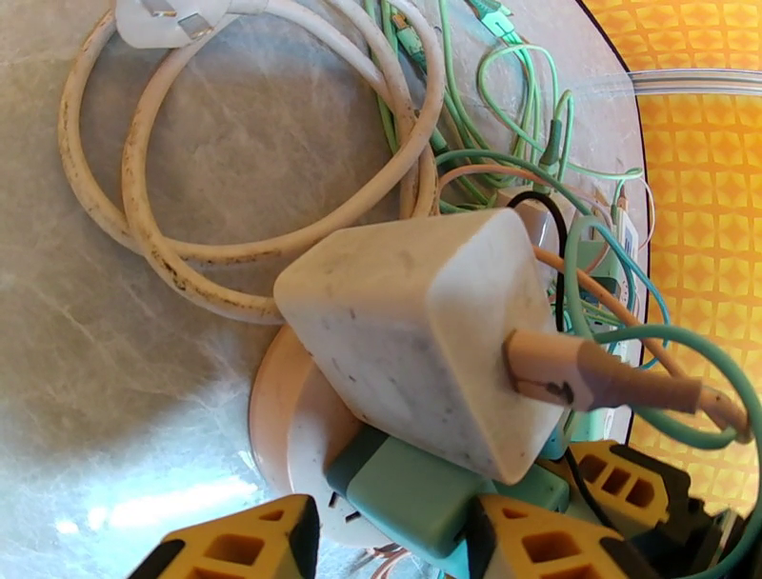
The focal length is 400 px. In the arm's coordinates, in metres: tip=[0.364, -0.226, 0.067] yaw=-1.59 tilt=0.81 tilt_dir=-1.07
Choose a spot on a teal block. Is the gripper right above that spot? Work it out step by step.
Teal block: pixel (419, 495)
Spot straight below the gripper: (393, 501)
Error right in the picture ≈ 0.003 m
Error up in the picture ≈ 0.003 m
Picture right, in the arm's axes = (cos(yaw), sin(yaw)) = (cos(-1.59), sin(-1.59)) = (-0.019, -1.000)
Picture up, in the arm's axes = (-sin(yaw), cos(yaw)) = (1.000, -0.019)
Move = error right × picture right + error up × picture up = 0.003 × (-0.019, -1.000) + 0.003 × (1.000, -0.019) = (0.003, -0.003) m
Goal = tip + move = (0.364, -0.226) + (0.003, -0.003) = (0.367, -0.229) m
Distance to move = √(0.003² + (-0.003)²) = 0.004 m
Lined up (within 0.02 m)? 0.004 < 0.02, so yes
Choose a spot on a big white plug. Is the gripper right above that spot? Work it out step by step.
Big white plug: pixel (419, 333)
Spot straight below the gripper: (393, 501)
Error right in the picture ≈ -0.017 m (measured in the arm's xy plane; from this camera angle, the point appears right of the landing spot)
Error up in the picture ≈ 0.048 m
Picture right, in the arm's axes = (cos(yaw), sin(yaw)) = (cos(-1.59), sin(-1.59)) = (-0.019, -1.000)
Picture up, in the arm's axes = (-sin(yaw), cos(yaw)) = (1.000, -0.019)
Move = error right × picture right + error up × picture up = -0.017 × (-0.019, -1.000) + 0.048 × (1.000, -0.019) = (0.048, 0.016) m
Goal = tip + move = (0.364, -0.226) + (0.048, 0.016) = (0.412, -0.210) m
Distance to move = √(0.048² + 0.016²) = 0.051 m
Lined up (within 0.02 m)? 0.051 ≥ 0.02, so no
